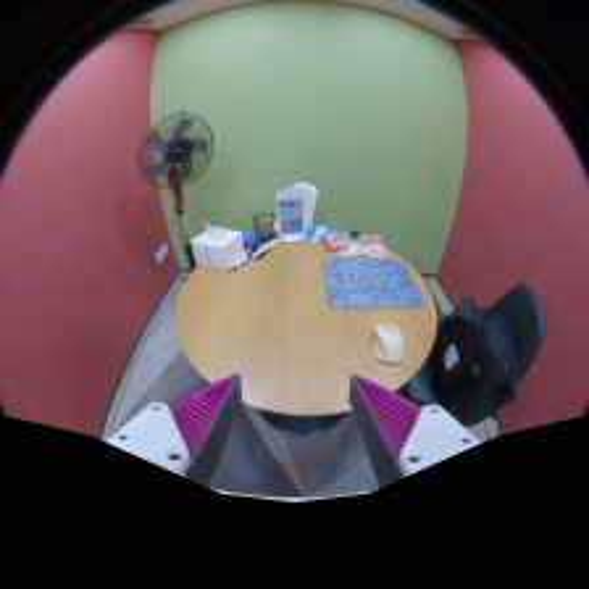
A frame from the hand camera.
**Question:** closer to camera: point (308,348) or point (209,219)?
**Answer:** Point (308,348), by the look of it.

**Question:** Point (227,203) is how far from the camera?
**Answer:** Roughly 1579 mm from the viewpoint.

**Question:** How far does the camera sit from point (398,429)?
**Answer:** 86 mm, roughly.

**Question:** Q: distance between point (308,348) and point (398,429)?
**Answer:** Looks like 429 mm.

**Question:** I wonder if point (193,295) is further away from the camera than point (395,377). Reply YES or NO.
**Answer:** YES

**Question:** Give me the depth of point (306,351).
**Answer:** Looks like 505 mm.

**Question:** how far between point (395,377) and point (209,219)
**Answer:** 1696 mm or so.

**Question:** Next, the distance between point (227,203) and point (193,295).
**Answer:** roughly 1165 mm

